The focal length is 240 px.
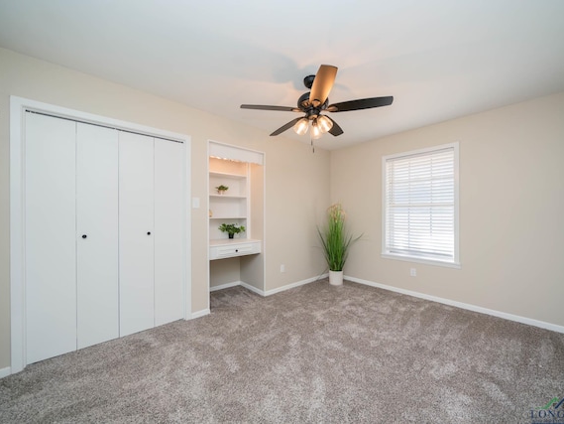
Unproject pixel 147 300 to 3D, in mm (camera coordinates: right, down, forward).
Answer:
(-1431, 937, 2533)

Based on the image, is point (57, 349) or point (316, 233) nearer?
point (57, 349)

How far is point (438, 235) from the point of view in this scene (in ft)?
11.0

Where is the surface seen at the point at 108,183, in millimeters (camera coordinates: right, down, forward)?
(-1658, -273, 2281)

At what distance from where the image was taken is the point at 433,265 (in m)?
3.34

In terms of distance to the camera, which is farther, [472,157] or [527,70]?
[472,157]

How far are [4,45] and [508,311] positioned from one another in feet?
17.4

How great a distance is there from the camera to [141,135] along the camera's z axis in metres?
2.48

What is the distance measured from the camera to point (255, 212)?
377cm

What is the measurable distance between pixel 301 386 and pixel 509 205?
2987 mm

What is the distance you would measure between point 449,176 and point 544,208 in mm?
967

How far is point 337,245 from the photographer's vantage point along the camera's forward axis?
4.03m

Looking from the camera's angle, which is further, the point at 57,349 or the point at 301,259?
the point at 301,259

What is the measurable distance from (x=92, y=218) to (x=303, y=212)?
2875 millimetres

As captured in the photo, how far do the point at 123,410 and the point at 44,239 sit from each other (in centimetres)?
148

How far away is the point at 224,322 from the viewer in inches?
106

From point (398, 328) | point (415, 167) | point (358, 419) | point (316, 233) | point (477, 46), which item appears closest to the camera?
point (358, 419)

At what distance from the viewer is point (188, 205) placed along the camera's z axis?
276 cm

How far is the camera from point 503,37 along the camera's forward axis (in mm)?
1681

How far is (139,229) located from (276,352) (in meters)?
1.81

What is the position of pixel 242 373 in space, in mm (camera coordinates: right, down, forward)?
(-304, 1237, 1828)

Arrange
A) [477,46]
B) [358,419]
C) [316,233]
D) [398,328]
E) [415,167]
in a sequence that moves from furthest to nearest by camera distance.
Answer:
[316,233] → [415,167] → [398,328] → [477,46] → [358,419]

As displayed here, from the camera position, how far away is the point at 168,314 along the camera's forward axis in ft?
8.76
